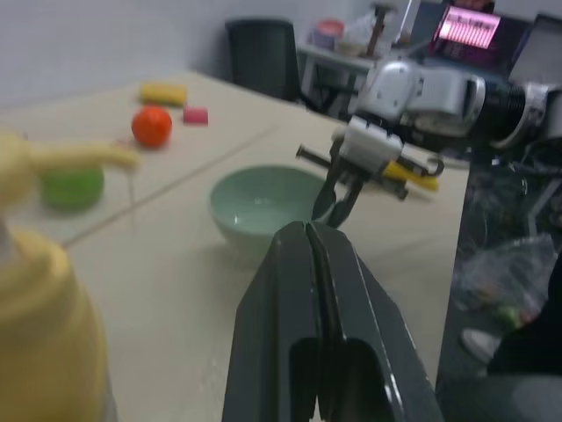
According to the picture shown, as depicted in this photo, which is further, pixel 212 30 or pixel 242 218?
pixel 212 30

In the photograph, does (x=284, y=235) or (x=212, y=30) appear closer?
(x=284, y=235)

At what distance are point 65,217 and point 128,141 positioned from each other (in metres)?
0.212

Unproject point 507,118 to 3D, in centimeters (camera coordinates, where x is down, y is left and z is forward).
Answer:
(-9.2, -22.2, 33.6)

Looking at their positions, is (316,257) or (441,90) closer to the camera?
(316,257)

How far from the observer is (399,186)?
38.2 cm

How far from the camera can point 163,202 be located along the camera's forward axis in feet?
1.480

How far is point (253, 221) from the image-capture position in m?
0.394

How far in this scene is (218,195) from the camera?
379mm

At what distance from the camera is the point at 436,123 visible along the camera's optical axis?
343 mm

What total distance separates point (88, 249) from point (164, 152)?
0.780 feet

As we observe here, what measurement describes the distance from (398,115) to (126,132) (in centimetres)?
46.8

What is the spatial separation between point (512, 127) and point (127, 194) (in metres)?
0.447

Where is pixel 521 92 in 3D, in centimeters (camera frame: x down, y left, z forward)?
(-11.7, -23.4, 33.4)

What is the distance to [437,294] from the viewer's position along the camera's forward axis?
401mm

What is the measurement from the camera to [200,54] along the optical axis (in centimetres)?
89.6

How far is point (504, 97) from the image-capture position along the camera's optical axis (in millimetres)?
331

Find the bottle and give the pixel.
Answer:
[39, 334]
